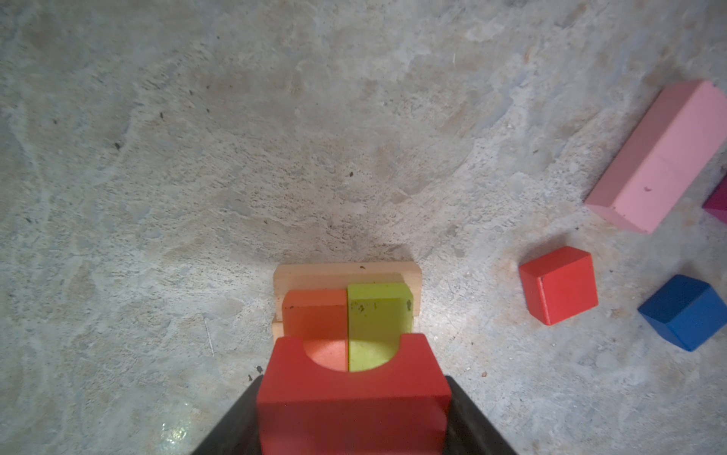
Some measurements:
1. For the tan bars @ (345, 271) and the red arch @ (354, 389), which is farther from the camera?
The tan bars.
2. Estimate depth: pixel (547, 418).
About 17.8 centimetres.
3. depth from camera for pixel (613, 250)
About 14.7 centimetres.
4. How far off is pixel (65, 68) from whoever took this picture?
About 11.0 centimetres.
5. For this image, is pixel (146, 278) less than 20 centimetres away from the camera? (Y/N)
Y.
